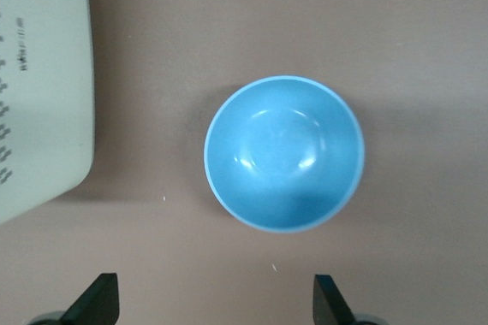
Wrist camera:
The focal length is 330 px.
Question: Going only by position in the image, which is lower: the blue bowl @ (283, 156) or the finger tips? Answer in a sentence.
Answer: The finger tips are lower in the image.

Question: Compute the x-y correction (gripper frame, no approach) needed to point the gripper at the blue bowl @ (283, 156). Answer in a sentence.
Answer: You'd move 2.2 inches to the right and 2.4 inches up.

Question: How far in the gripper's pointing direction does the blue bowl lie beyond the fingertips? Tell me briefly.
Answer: 6.6 inches ahead.

